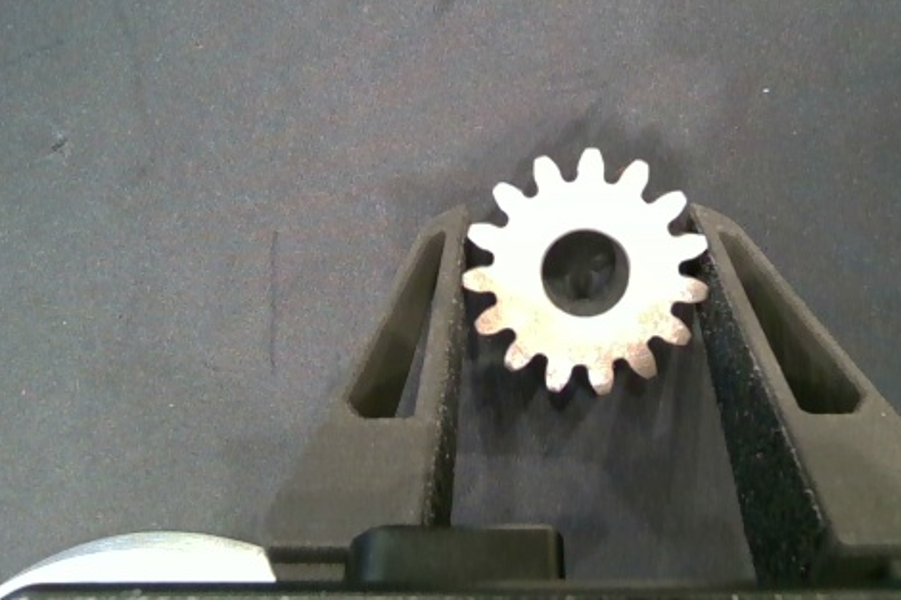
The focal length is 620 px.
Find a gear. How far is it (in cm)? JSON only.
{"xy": [583, 280], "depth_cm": 12.4}
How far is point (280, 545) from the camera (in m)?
0.063
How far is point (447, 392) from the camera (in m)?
0.083
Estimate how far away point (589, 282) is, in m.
0.124
